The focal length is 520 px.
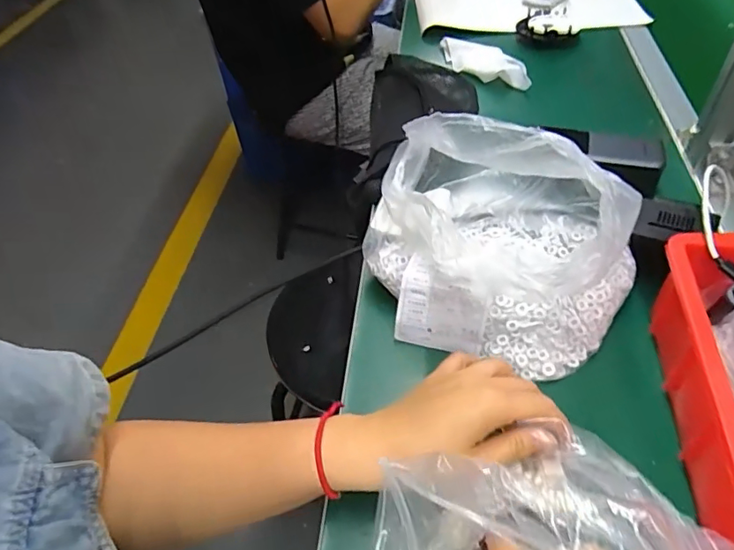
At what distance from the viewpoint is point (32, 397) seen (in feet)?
0.894

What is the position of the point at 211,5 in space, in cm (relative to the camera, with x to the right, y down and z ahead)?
(-34.4, -59.6, 115.2)

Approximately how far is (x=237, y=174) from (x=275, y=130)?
0.668 feet

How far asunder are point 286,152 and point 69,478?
141.9cm

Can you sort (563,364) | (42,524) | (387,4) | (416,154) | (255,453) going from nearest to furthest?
(42,524), (255,453), (563,364), (416,154), (387,4)

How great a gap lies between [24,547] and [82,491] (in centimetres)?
4.3

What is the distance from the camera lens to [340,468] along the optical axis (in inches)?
13.38

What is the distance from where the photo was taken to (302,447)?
1.164 feet

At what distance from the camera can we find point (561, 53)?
77.7 cm

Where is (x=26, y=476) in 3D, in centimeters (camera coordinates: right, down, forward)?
(-16.2, 9.6, 24.8)

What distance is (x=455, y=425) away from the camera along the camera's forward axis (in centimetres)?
33.2

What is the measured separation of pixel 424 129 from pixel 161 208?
5.171 ft

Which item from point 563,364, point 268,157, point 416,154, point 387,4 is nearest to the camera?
point 563,364

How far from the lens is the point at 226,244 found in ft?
5.373

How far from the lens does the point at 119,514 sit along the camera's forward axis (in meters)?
0.352

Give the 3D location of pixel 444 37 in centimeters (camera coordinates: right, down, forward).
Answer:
(12.0, -37.1, 81.2)

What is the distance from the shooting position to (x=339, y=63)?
129.6cm

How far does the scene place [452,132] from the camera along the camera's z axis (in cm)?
37.3

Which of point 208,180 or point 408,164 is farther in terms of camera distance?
point 208,180

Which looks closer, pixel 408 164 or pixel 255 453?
pixel 255 453

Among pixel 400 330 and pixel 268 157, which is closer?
pixel 400 330

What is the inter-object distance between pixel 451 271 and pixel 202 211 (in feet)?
4.822

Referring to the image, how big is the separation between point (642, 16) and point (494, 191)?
1.855 ft
